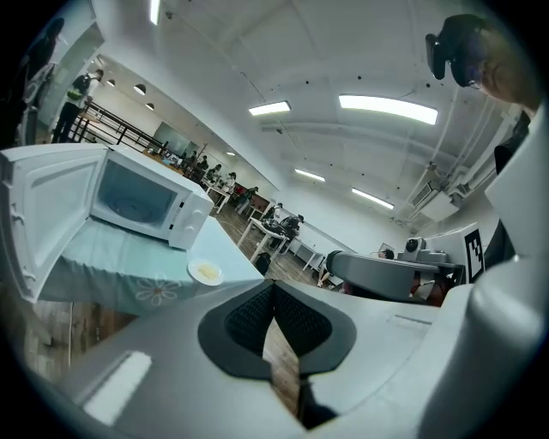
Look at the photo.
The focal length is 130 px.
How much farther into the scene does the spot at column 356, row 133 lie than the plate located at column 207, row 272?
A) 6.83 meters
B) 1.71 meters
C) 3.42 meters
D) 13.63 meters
B) 1.71 meters
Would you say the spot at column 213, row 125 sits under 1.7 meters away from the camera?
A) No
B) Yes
A) No
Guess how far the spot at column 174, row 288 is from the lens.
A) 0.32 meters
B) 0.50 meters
A) 0.32 meters
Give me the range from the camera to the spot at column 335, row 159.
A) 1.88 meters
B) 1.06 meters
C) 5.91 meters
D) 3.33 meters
D) 3.33 meters
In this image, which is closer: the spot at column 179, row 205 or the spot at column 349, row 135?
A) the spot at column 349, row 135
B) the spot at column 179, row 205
B) the spot at column 179, row 205
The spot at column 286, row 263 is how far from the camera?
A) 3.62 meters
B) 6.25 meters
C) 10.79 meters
A) 3.62 meters
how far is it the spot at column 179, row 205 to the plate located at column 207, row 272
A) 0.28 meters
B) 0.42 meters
A) 0.28 meters
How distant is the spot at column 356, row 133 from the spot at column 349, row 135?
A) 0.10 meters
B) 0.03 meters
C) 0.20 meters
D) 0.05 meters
C) 0.20 meters
